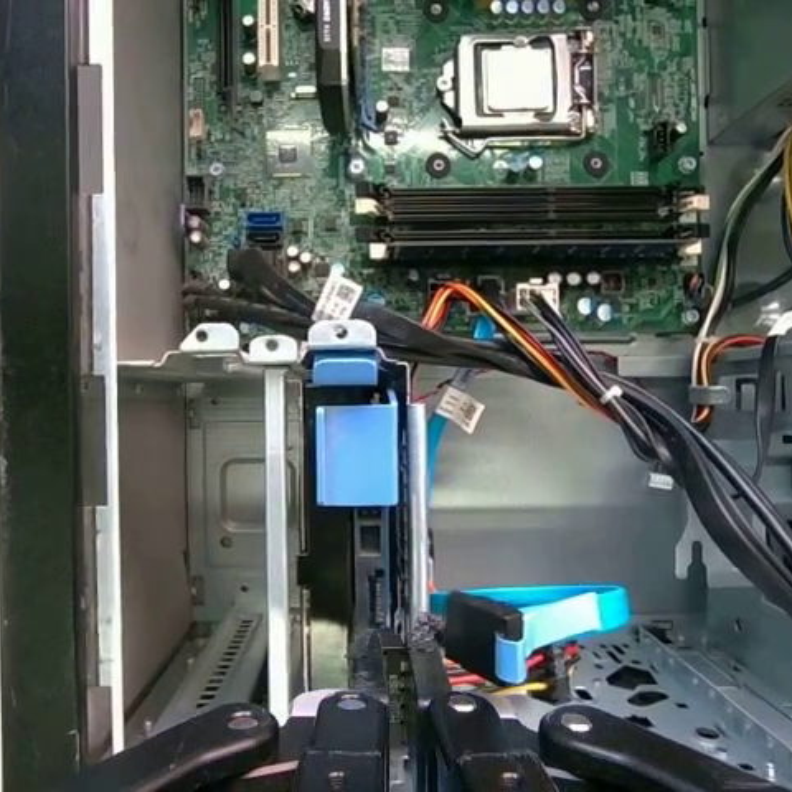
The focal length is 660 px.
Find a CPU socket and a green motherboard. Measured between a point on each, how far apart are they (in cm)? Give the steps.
CPU socket: at (510, 86), depth ≈ 30.3 cm
Green motherboard: at (264, 155), depth ≈ 30.8 cm
Difference in the image plane ≈ 12.0 cm
Depth difference = 30.8 − 30.3 = 0.5 cm
Distance = √(difference in the image plane² + depth difference²) = √(12.0² + 0.5²) = 12.0 cm
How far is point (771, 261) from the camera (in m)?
0.315
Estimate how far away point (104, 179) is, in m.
0.159
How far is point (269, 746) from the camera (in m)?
0.102
